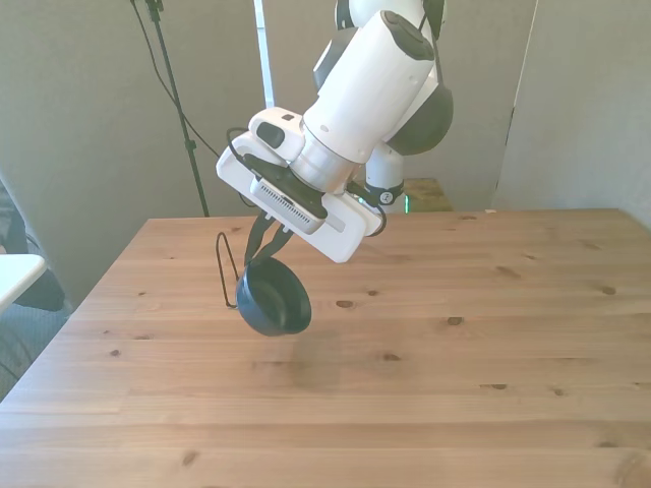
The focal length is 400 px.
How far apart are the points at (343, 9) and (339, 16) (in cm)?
2.1
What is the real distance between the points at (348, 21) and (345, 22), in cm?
1.1
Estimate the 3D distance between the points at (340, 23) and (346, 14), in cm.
2.8
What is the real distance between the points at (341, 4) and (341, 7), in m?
0.005
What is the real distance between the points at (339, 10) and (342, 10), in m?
0.012
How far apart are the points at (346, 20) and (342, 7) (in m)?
0.023
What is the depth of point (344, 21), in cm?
77.4
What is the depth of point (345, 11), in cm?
75.4
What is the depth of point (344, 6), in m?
0.752
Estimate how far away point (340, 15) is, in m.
0.770
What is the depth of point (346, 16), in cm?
76.0
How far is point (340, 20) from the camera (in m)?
0.777
